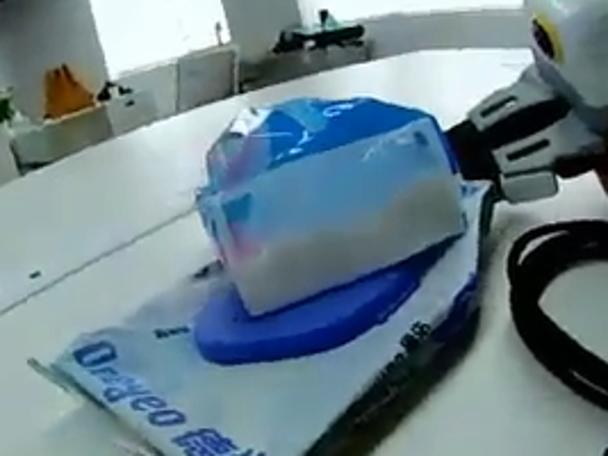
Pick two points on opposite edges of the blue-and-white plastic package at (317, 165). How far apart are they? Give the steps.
True span ≈ 7.5 cm
Opposite edges: (293, 102), (360, 274)
Span in the image = √((360 - 293)² + (274 - 102)²) = 185 px
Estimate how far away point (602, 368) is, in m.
0.114
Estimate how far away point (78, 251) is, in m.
0.360
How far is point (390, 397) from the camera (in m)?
0.151
